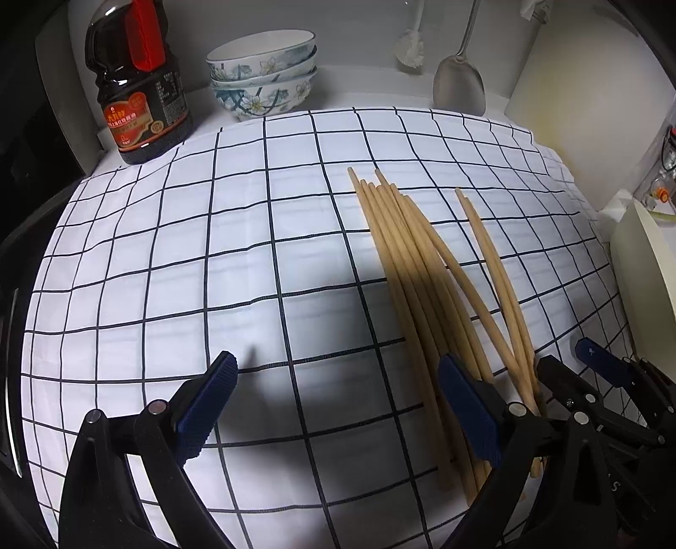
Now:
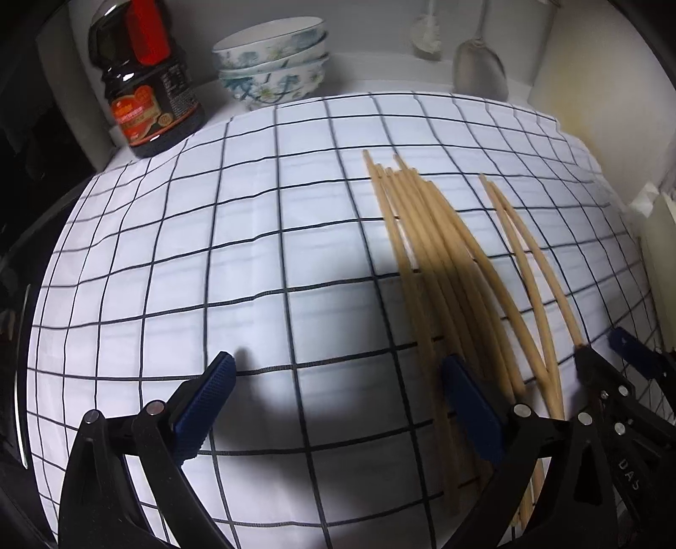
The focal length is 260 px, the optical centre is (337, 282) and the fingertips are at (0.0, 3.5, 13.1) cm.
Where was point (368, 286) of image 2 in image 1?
[353, 291]
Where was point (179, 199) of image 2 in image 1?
[173, 207]
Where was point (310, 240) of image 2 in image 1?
[300, 250]
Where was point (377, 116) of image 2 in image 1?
[360, 131]
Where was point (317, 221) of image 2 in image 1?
[305, 233]
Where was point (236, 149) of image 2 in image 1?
[227, 161]
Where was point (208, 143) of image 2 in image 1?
[200, 153]
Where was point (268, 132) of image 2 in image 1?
[258, 145]
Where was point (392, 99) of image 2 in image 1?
[374, 114]
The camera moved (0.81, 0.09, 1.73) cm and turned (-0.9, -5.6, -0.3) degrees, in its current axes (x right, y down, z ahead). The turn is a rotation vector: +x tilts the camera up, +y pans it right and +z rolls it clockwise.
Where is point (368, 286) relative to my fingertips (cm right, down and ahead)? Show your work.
Match in image 1: (353, 291)
Lens distortion: small
Without the rotation = (353, 291) rotated by (0.9, 5.6, 0.3) degrees = (379, 287)
Parallax in x = 379 - 368 = 11 px
Pixels from centre = 379 - 337 = 42 px
Depth = (focal length * move right - pixels from centre * move ahead) / parallax = (260 * 0.81 - 42 * 1.73) / 11 = (210.6 - 72.66) / 11 = 137.94 / 11 = 12.5 cm
Right of the camera = (x - centre x) * depth / focal length = (368 - 337) * 12.5 / 260 = 1.5 cm
Down from the camera = (y - centre y) * depth / focal length = (286 - 282) * 12.5 / 260 = 0.2 cm
From the fingertips = (right, down, depth) - fingertips = (1.5, 0.2, 12.5) - (0.0, 3.5, 13.1) = (1.5, -3.3, -0.6) cm
Would the fingertips close on that exact spot? no
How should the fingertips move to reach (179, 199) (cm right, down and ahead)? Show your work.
Match in image 1: (173, 207)
Lens distortion: large, but it has little effect on this depth
Without the rotation = (173, 207) rotated by (0.9, 5.6, 0.3) degrees = (206, 206)
Parallax in x = 206 - 179 = 27 px
Pixels from centre = 206 - 337 = -131 px
Depth = (focal length * move right - pixels from centre * move ahead) / parallax = (260 * 0.81 - (-131) * 1.73) / 27 = (210.6 - (-226.63)) / 27 = 437.23 / 27 = 16.2 cm
Right of the camera ~ -11.9 cm
Down from the camera ~ -6.3 cm
From the fingertips = (right, down, depth) - fingertips = (-11.9, -6.3, 16.2) - (0.0, 3.5, 13.1) = (-11.9, -9.8, 3.1) cm
Would the fingertips close on that exact spot? no
